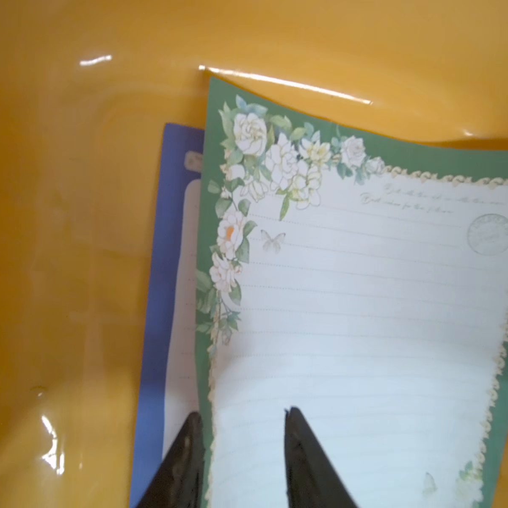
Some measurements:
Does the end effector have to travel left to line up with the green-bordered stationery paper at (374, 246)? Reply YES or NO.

NO

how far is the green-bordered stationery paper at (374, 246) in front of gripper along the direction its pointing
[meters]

It's 0.049 meters.

